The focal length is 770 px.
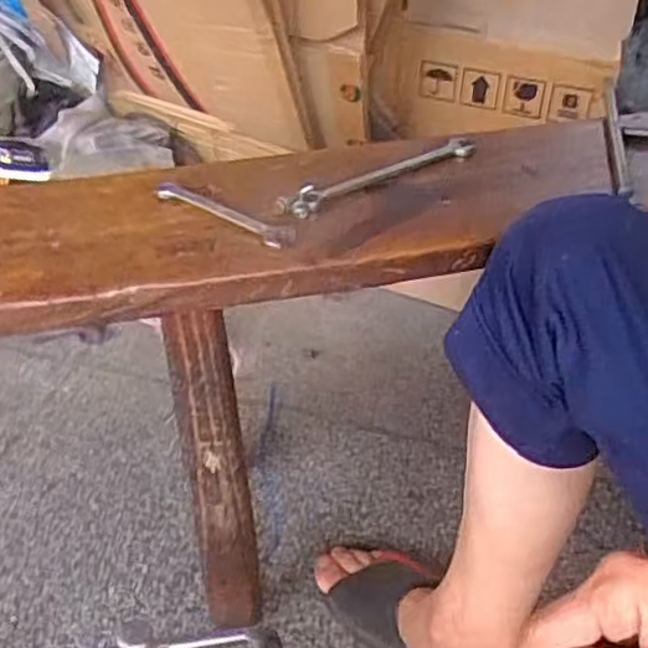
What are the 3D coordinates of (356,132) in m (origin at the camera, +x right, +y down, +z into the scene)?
(0.039, -0.231, 0.925)

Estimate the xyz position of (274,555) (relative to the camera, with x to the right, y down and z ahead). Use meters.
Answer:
(-0.051, 0.236, 0.800)

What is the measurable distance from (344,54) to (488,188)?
328mm

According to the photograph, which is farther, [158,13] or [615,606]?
[158,13]

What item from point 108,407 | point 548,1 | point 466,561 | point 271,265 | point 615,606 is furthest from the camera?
point 108,407

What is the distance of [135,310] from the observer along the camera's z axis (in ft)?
1.61

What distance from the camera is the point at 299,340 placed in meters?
1.04

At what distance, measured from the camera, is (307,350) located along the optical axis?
40.82 inches

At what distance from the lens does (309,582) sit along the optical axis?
0.78 m

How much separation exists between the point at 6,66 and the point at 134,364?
44.1cm

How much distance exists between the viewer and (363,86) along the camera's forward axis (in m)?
0.87

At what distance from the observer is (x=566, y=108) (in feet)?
2.94

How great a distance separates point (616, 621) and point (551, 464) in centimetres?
20.9

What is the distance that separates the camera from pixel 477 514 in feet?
1.90

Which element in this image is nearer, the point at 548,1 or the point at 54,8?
the point at 548,1

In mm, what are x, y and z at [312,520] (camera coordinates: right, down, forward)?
(-13, 210, 837)

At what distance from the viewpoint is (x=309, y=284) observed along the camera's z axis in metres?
0.51

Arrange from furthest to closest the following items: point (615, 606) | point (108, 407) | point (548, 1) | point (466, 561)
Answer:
point (108, 407), point (548, 1), point (466, 561), point (615, 606)

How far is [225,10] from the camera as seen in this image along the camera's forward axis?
2.629ft

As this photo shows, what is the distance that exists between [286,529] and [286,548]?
2.3 centimetres

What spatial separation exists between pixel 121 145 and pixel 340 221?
0.58m

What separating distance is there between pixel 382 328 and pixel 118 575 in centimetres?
47.2
